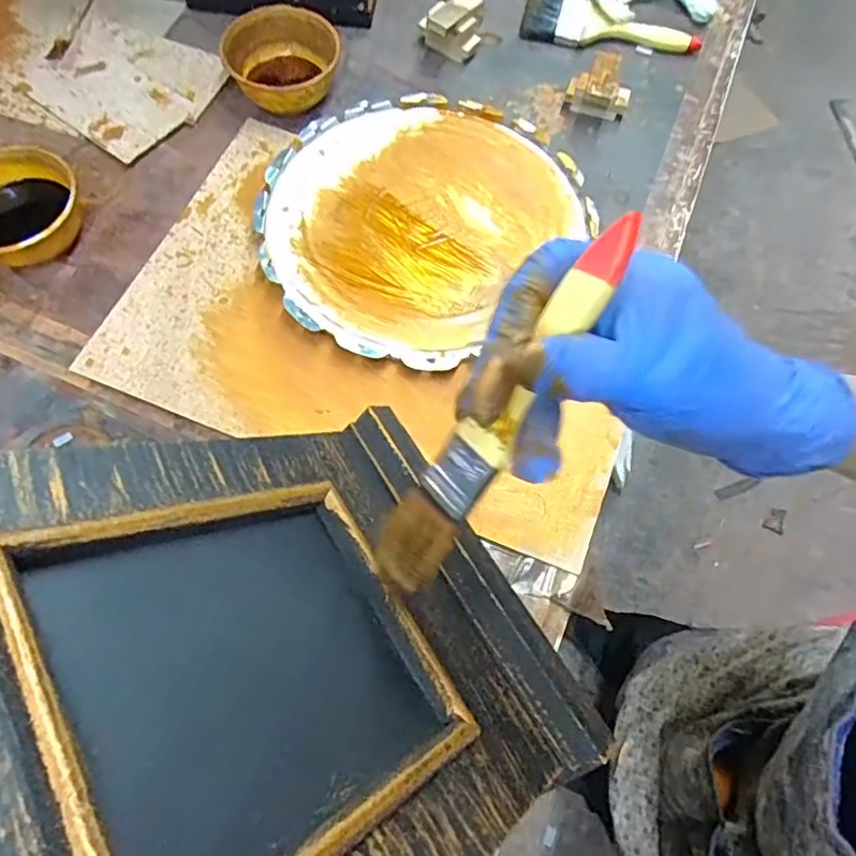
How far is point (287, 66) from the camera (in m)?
0.597
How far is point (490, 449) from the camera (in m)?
0.212
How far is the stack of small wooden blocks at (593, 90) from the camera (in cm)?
63.2
